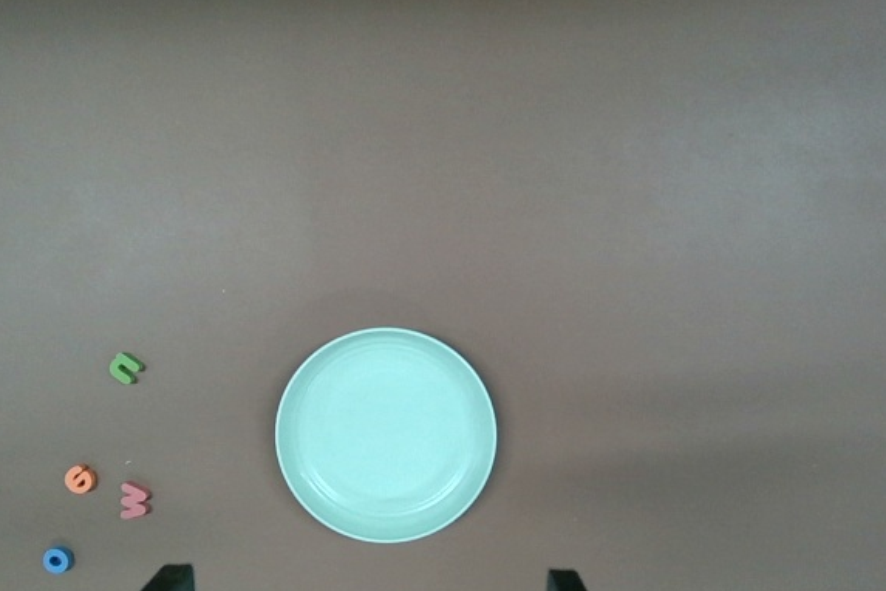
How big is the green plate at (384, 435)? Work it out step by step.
True span ~ 20.0 cm
Edges: (276, 436), (497, 436)
Apparent span = 497 - 276 = 221 px
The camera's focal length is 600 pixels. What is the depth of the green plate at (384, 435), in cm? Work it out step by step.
Distance from the camera = focal length * true span / apparent span = 600 * 20.0 / 221 = 54.3 cm
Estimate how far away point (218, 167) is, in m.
0.532
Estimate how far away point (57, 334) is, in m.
0.556
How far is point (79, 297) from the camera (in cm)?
55.1
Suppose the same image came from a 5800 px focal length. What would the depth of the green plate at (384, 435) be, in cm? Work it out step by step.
Distance from the camera = focal length * true span / apparent span = 5800 * 20.0 / 221 = 524.9 cm
